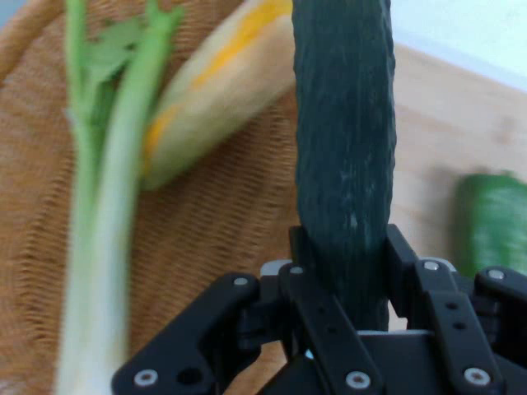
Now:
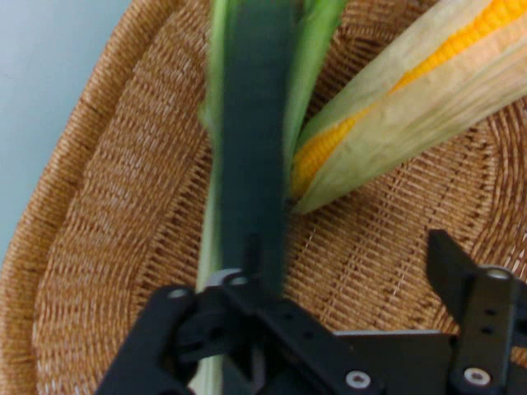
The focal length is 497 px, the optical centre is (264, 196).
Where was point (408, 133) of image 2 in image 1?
[206, 124]
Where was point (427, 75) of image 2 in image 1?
[209, 81]
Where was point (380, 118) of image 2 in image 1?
[185, 113]
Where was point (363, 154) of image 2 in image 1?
[180, 140]
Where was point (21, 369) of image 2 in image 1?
out of view
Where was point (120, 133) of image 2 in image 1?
out of view
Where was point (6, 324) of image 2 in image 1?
out of view
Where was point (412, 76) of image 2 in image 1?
[201, 82]
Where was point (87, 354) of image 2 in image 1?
out of view
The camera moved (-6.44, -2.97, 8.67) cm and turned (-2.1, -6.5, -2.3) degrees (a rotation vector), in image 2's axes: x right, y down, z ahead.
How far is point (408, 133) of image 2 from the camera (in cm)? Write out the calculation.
In image 1: (206, 124)
Lens distortion: small
Corrected for the turn = (206, 124) rotated by (2.1, 6.5, 2.3) degrees = (266, 105)
Shift in x = 266 − 408 = -142 px
Pixels from centre = 266 − 264 = 2 px
Depth = (focal length × move right − pixels from centre × move ahead) ÷ shift = (497 × (-6.44) − 2 × 8.67) ÷ (-142) = (-3200.68 − 17.34) ÷ (-142) = -3218.02 ÷ (-142) = 22.7 cm
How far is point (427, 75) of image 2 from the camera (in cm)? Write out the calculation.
In image 1: (209, 81)
Lens distortion: small
Corrected for the turn = (209, 81) rotated by (2.1, 6.5, 2.3) degrees = (270, 61)
Shift in x = 270 − 427 = -157 px
Pixels from centre = 270 − 264 = 6 px
Depth = (focal length × move right − pixels from centre × move ahead) ÷ shift = (497 × (-6.44) − 6 × 8.67) ÷ (-157) = (-3200.68 − 52.02) ÷ (-157) = -3252.7 ÷ (-157) = 20.7 cm
